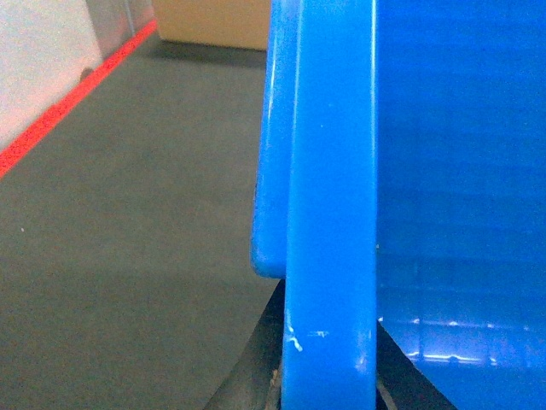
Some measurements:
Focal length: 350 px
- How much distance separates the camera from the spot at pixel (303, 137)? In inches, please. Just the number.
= 2.6
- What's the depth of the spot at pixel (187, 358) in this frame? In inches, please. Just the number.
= 13.5
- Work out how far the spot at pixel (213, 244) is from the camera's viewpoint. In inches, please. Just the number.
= 17.9
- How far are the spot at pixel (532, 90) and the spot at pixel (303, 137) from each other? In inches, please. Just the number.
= 9.7
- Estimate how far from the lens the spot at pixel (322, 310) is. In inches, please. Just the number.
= 2.5
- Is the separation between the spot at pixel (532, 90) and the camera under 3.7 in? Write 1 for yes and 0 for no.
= 0
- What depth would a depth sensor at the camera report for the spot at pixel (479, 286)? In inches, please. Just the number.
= 8.5
